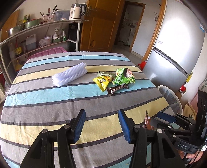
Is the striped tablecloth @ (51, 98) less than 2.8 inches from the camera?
Nope.
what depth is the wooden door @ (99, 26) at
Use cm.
Approx. 97.4 centimetres.
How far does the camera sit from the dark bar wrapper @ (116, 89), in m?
Approx. 0.207 metres.
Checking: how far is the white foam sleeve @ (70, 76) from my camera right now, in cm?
Approx. 20.0 centimetres.
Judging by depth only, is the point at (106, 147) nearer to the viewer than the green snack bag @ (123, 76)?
Yep.
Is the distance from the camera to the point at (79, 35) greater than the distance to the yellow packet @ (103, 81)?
Yep.
